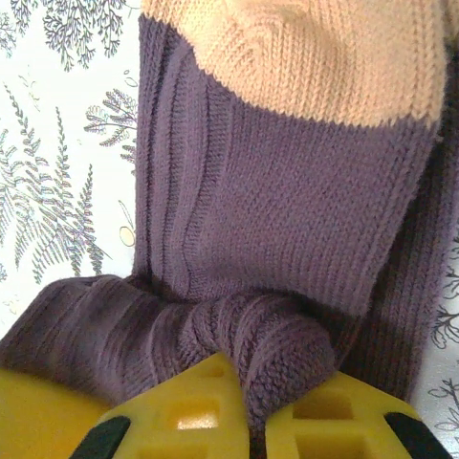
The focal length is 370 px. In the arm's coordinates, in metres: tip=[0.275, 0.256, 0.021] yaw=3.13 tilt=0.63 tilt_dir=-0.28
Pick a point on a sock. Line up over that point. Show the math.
Sock: at (278, 191)
Going straight down, the gripper lands at: (288, 342)
Gap right in the image ~ 0.003 m
Gap up in the image ~ 0.045 m
Image right, in the arm's axes = (cos(yaw), sin(yaw)) = (cos(3.13), sin(3.13)) = (-1.000, 0.012)
Image up, in the arm's axes = (-sin(yaw), cos(yaw)) = (-0.012, -1.000)
Move = gap right * image right + gap up * image up = 0.003 * (-1.000, 0.012) + 0.045 * (-0.012, -1.000) = (-0.004, -0.045) m
Target = tip + move = (0.275, 0.256) + (-0.004, -0.045) = (0.271, 0.211) m
Length of the move = sqrt((-0.004)**2 + (-0.045)**2) = 0.045 m
Lined up already (within 0.02 m)? 0.045 >= 0.02, so no
